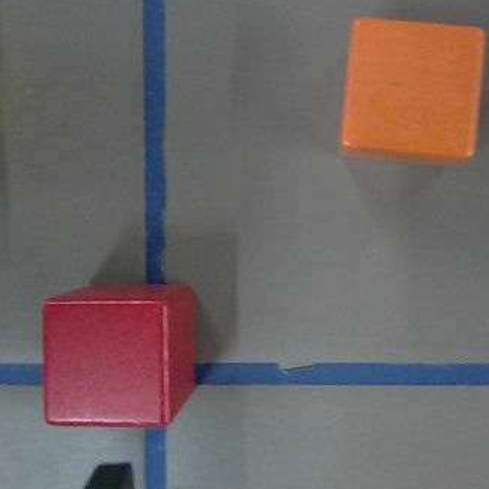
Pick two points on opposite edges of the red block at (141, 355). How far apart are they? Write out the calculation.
Real span ~ 6.0 cm
Edge pixels: (44, 355), (196, 355)
Span in pixels = 196 - 44 = 152 px
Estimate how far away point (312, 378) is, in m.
0.290
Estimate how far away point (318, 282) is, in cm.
28.9
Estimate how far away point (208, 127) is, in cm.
28.9
